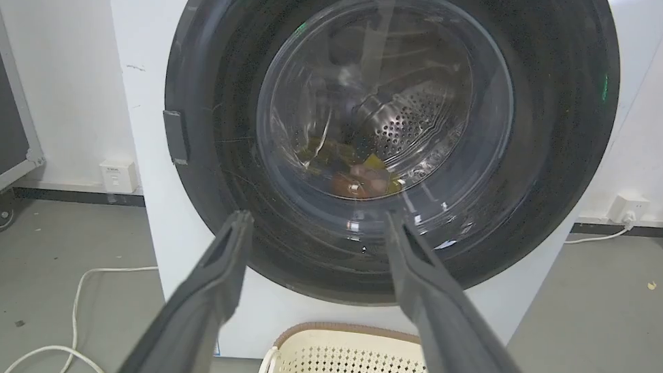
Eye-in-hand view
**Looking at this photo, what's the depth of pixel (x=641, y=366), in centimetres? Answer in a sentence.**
The distance from the camera to pixel (x=641, y=366) is 70.5 cm.

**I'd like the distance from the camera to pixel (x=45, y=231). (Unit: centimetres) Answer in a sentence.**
The range from the camera to pixel (x=45, y=231) is 94.6 cm.

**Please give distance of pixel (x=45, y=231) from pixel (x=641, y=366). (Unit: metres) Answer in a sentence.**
The distance of pixel (x=45, y=231) from pixel (x=641, y=366) is about 1.585 m.

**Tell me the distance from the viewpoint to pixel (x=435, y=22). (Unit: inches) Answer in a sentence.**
Pixel (x=435, y=22) has a depth from the camera of 14.4 in.

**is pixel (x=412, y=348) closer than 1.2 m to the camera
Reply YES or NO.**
YES

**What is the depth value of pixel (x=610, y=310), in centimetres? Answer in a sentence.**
Pixel (x=610, y=310) is at a depth of 85.3 cm.

